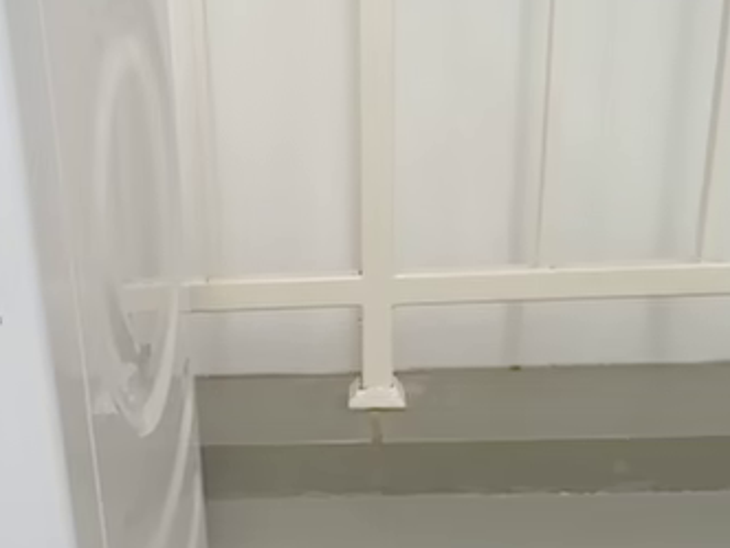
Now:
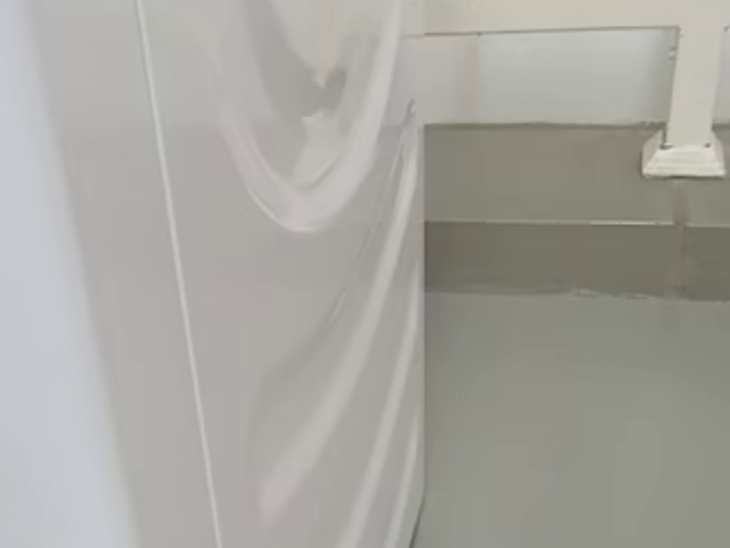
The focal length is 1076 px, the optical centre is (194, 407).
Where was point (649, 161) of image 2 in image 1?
[352, 398]
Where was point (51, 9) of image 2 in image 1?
[53, 325]
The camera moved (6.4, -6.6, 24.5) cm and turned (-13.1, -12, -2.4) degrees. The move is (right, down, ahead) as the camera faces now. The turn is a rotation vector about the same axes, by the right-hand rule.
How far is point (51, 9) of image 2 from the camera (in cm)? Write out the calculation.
Same point in image 1: (53, 325)
Lens distortion: small
Corrected for the turn = (53, 325) rotated by (13.1, 12, 2.4) degrees = (288, 68)
Shift in x = 288 - 51 = 237 px
Pixels from centre = 288 - 194 = 94 px
Depth = (focal length · move right - pixels from centre · move ahead) / shift = (1076 · 6.4 - 94 · 24.5) / 237 = (6886.4 - 2303) / 237 = 4583.4 / 237 = 19.3 cm
